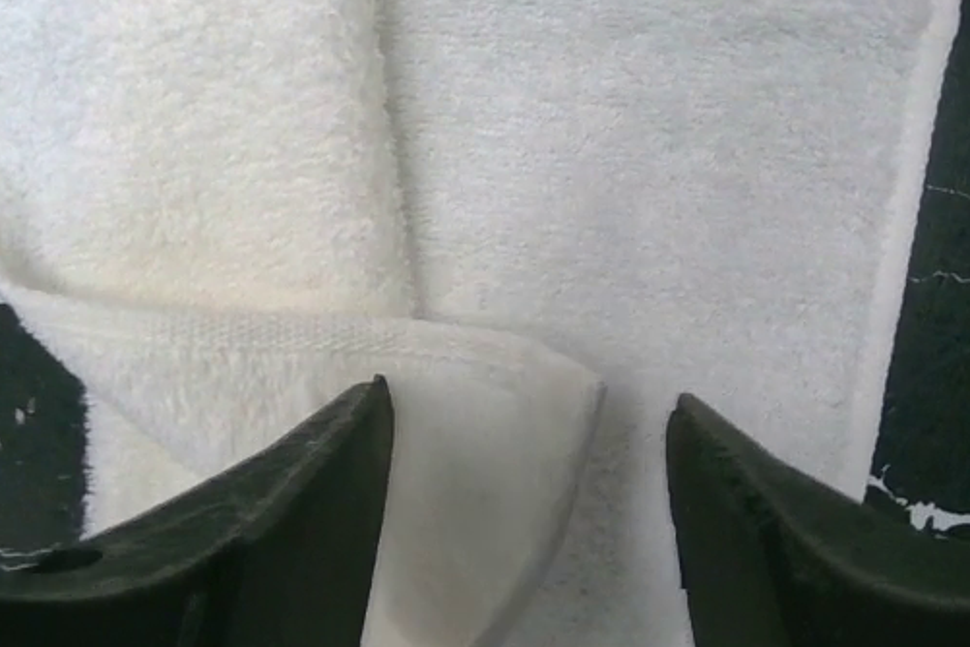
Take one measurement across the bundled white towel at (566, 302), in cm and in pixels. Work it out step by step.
Actual span ~ 16.9 cm
Opposite edges: (12, 302), (897, 302)
Apparent span = 897 - 12 = 885 px
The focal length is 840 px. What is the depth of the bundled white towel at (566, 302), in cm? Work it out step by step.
Depth = focal length * actual span / apparent span = 840 * 16.9 / 885 = 16.0 cm
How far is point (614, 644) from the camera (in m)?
0.179
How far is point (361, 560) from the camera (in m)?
0.129
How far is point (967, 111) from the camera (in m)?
0.168
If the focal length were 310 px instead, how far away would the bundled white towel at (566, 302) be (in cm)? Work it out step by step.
Depth = focal length * actual span / apparent span = 310 * 16.9 / 885 = 5.9 cm
